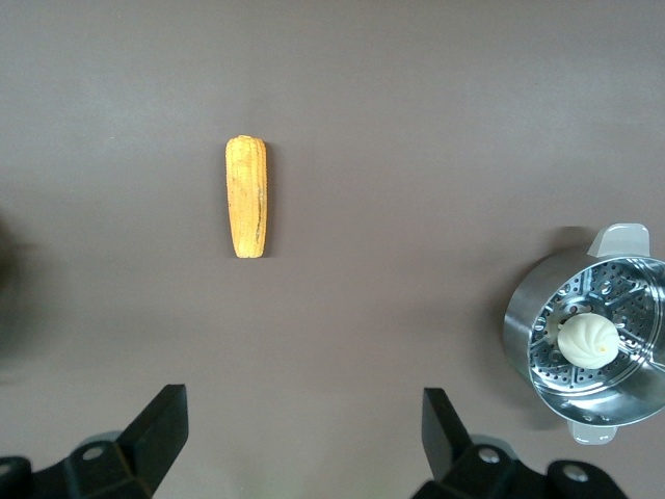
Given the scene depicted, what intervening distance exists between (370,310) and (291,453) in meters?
0.263

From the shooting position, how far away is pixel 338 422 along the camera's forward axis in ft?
2.002

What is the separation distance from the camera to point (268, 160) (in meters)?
0.531

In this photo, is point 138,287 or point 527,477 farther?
point 138,287

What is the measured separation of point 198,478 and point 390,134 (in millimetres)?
595

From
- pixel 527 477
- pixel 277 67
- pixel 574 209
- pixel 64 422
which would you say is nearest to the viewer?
pixel 527 477

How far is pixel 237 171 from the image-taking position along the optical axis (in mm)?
491

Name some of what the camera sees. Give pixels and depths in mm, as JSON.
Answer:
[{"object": "white bun", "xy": [589, 337], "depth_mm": 536}, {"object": "perforated steel steamer pot", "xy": [520, 323], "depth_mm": 528}]

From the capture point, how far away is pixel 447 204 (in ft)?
1.790

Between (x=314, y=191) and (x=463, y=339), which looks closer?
(x=314, y=191)

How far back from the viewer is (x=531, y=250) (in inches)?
22.05

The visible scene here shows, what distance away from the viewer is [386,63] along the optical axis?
50.9 centimetres

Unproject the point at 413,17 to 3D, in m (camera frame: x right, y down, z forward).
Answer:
(0.097, -0.292, 0.498)

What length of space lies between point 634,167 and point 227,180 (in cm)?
54.3

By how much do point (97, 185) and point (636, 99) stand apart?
0.722 m

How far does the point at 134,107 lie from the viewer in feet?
1.690

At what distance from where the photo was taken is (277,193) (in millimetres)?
540

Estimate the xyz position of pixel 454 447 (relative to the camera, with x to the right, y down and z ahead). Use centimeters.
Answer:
(3.4, 5.6, 11.3)
